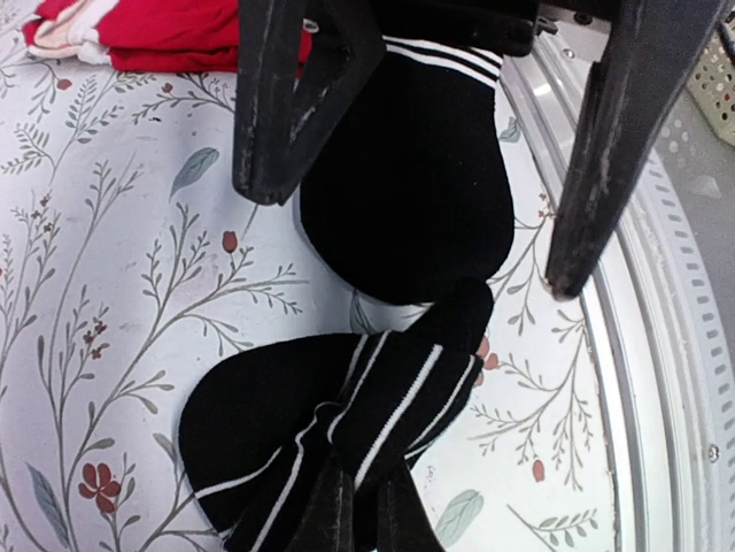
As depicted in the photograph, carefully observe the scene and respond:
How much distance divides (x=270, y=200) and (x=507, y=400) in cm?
10.3

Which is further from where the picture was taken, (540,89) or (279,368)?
(540,89)

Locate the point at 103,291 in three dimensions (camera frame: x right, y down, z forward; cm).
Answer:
(-8.7, 0.7, 11.1)

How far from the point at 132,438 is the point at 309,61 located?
124 millimetres

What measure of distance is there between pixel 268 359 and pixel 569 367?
0.113 m

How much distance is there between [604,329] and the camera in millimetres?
149

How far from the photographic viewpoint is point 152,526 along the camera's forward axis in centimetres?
8.7

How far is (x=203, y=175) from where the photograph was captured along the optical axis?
0.443ft

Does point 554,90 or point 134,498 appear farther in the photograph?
point 554,90

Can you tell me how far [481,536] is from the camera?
0.348ft

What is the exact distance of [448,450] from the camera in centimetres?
11.6

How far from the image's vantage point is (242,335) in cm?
11.7

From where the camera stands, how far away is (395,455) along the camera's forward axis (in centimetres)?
8.0

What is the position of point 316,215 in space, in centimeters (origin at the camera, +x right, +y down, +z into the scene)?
(-1.6, -1.9, 13.2)

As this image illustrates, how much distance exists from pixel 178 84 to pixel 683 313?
0.281m

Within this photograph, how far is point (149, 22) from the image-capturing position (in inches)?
5.77

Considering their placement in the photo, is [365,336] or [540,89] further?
[540,89]

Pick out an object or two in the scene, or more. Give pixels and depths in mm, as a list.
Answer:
- socks (402, 196): 139 mm
- red sock (162, 35): 146 mm
- metal rail (678, 346): 155 mm
